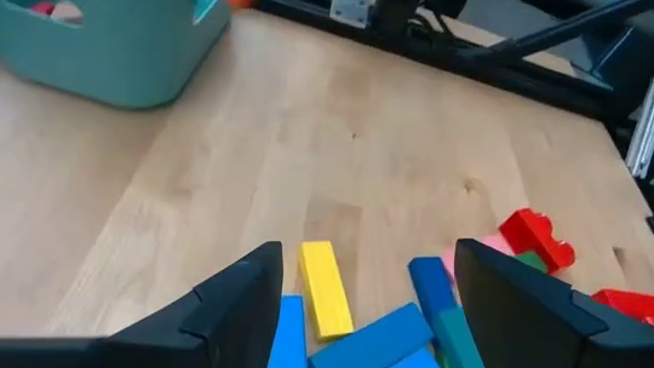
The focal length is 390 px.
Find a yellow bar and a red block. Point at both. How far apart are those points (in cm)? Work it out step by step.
Yellow bar: at (323, 285), depth ≈ 28.0 cm
Red block: at (526, 229), depth ≈ 35.4 cm
Gap in the image plane ≈ 18.5 cm
Depth gap = 35.4 - 28.0 = 7.4 cm
Total distance = √(gap in the image plane² + depth gap²) = √(18.5² + 7.4²) = 19.9 cm
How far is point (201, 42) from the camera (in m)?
0.371
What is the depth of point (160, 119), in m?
0.351
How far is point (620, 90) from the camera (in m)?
0.563
